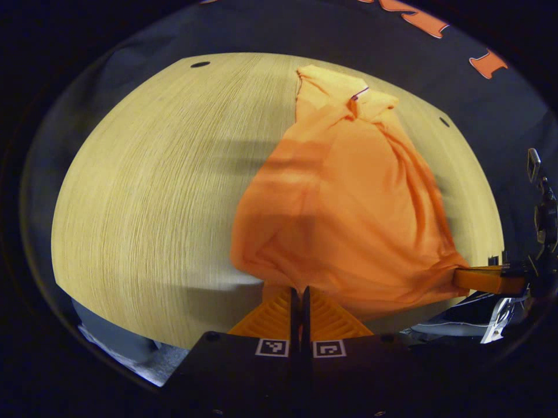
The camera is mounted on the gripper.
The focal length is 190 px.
Distance of the point at [151, 173] from the lens, in inches? Answer in JSON. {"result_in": 7.9}
Distance of the point at [267, 110] from the lens, in inches? Answer in JSON. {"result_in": 10.4}
Distance of the point at [263, 244] from the lens, in inches? Answer in JSON. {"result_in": 6.8}
Distance of the point at [287, 211] from the lens, in inches? Answer in JSON. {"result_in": 7.5}
Distance of the point at [418, 169] from the lens, in inches? Answer in JSON. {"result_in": 9.6}
Distance of the point at [185, 117] from the lens, in inches? Answer in JSON. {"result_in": 9.5}
At what distance from the camera does the point at [194, 144] appear, in inches? Answer in JSON. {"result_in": 8.8}
I need the actual distance from the point at [418, 169] to the point at [263, 244], not the on-screen one. (in inches) Answer in JSON. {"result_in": 11.2}
